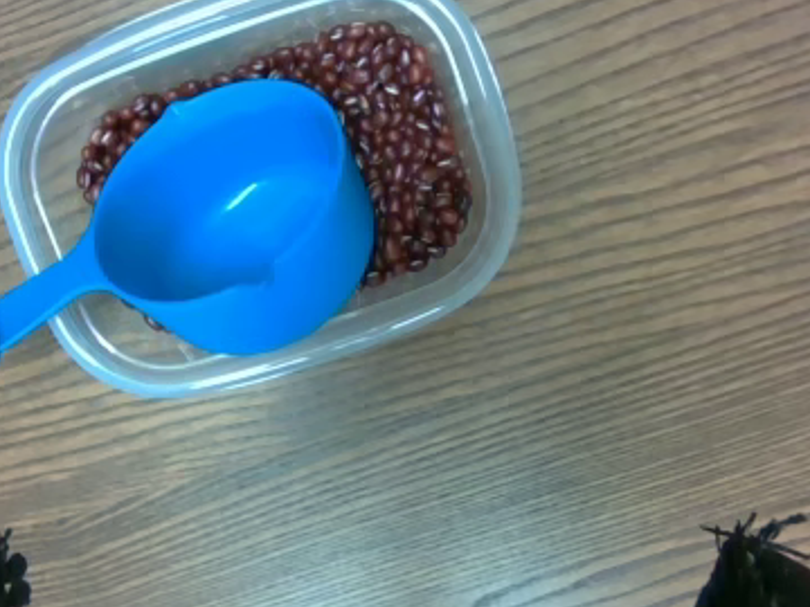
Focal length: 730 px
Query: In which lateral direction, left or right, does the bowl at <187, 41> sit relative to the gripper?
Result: For the bowl at <187, 41>, it's left.
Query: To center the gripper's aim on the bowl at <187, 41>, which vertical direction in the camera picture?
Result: Direction: up.
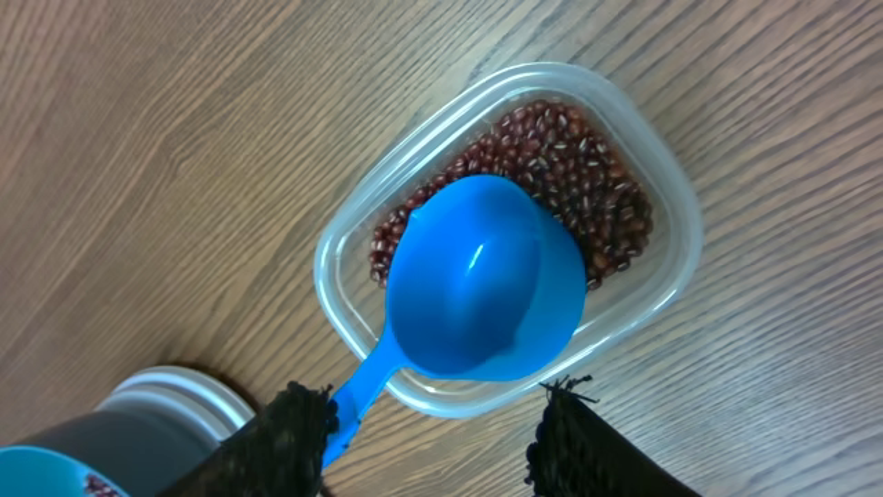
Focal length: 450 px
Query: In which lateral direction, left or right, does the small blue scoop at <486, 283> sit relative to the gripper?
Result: For the small blue scoop, it's right.
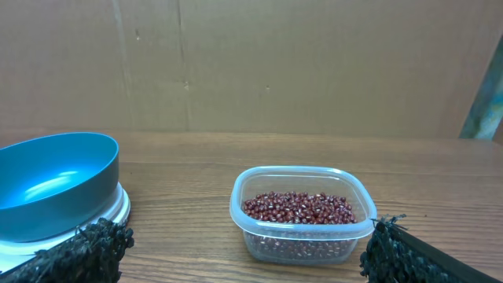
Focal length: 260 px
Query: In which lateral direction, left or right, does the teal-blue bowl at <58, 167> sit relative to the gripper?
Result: For the teal-blue bowl, it's left.
